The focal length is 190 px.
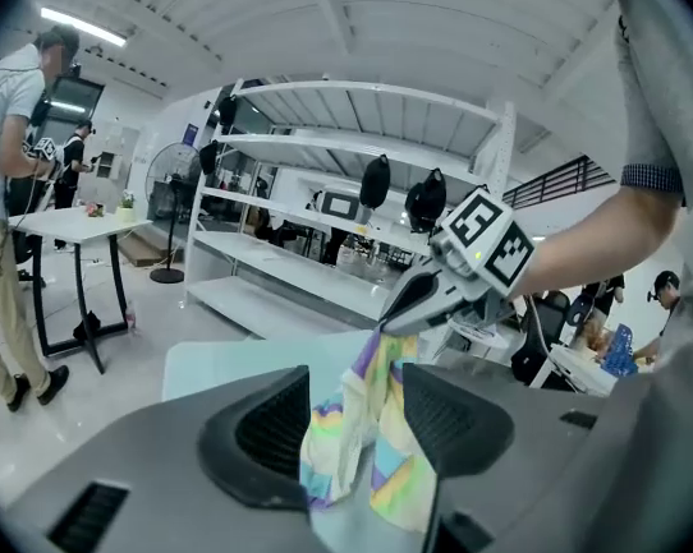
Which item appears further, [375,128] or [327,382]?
[375,128]

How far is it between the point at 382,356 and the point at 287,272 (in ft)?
3.397

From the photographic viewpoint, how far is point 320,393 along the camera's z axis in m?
0.366

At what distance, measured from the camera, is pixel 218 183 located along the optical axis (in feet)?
14.119

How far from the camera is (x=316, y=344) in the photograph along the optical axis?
0.527m

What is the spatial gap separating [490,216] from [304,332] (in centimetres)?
141.8

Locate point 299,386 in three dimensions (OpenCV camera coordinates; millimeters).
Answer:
(-22, 51, 81)

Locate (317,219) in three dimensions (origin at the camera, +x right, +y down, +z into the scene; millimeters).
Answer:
(-157, -313, 1015)

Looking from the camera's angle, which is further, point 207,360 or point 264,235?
point 264,235

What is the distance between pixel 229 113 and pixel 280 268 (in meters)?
1.285

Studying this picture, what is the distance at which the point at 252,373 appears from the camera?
0.356 metres

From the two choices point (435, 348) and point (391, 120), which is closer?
point (435, 348)

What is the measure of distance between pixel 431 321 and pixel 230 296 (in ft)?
5.693

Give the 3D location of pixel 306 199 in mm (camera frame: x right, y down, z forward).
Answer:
(-1296, -2451, 5837)

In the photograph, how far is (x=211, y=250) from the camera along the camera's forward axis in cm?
205.9

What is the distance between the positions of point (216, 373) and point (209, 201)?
571.8cm

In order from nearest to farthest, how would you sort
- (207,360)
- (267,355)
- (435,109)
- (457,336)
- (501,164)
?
(207,360) → (267,355) → (501,164) → (435,109) → (457,336)

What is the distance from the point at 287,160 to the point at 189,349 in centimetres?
165.2

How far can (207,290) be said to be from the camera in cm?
148.0

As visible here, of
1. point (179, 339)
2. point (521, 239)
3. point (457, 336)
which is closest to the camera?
point (521, 239)

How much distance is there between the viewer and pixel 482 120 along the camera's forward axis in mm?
751

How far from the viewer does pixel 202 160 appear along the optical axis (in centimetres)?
111.2

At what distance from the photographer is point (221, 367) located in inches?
13.29
